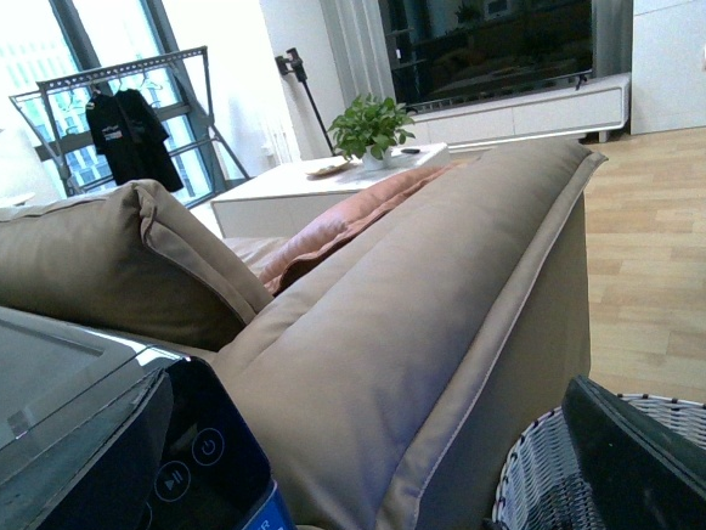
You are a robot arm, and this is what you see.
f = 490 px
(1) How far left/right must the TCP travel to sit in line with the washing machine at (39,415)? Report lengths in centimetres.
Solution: 14.5 left
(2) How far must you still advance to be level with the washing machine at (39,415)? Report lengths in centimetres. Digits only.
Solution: 9.5
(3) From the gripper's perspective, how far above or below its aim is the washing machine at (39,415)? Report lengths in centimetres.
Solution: 9.9 down
